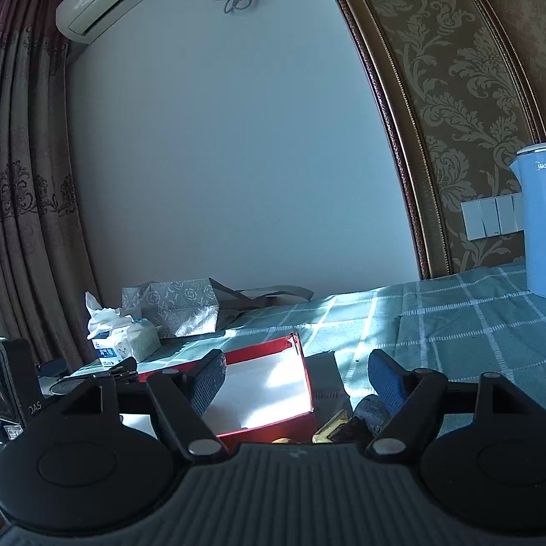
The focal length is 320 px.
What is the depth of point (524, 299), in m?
0.396
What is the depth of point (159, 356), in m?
0.595
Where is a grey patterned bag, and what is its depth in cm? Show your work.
Pixel: (200, 305)
Edge pixels: (216, 281), (219, 330)
Span in the image = √((219 − 216)² + (330 − 281)²) = 49 px
True span ≈ 10.1 cm
Depth = focal length × true span ÷ span in the image = 320 × 10.1 ÷ 49 = 66.0 cm
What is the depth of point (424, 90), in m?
0.595
